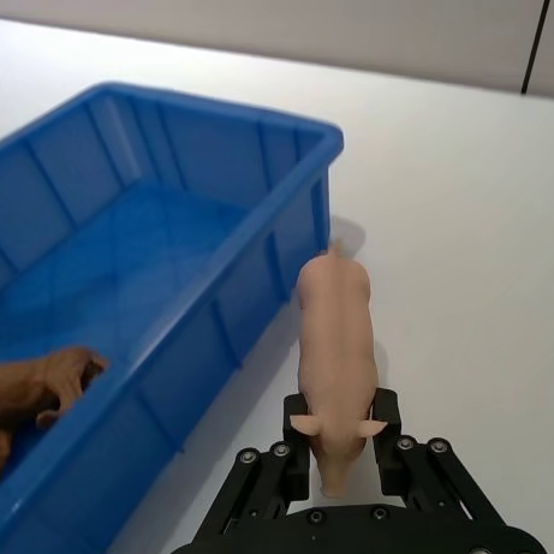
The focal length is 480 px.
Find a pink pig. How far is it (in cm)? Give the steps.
Position in the image: (337, 365)
Edges: (319, 256), (346, 484)
Size in pixels = √((346 - 319)² + (484 - 256)²) = 230 px
Actual size ≈ 8.3 cm
Distance = focal length · actual size / size in pixels = 480 · 8.3 / 230 = 17.3 cm
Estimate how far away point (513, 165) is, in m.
0.348
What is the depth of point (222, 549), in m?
0.102
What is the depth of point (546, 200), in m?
0.318
